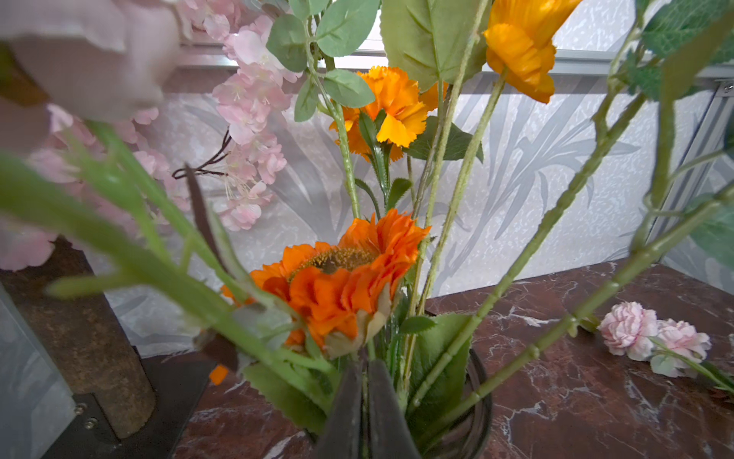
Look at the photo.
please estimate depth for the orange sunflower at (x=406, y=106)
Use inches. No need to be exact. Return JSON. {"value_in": 7}
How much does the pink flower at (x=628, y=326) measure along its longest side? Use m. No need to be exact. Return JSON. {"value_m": 0.07}
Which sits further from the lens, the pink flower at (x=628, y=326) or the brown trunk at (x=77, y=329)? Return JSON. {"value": "pink flower"}
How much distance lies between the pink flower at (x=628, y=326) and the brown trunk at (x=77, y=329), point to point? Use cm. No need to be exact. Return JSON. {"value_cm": 64}
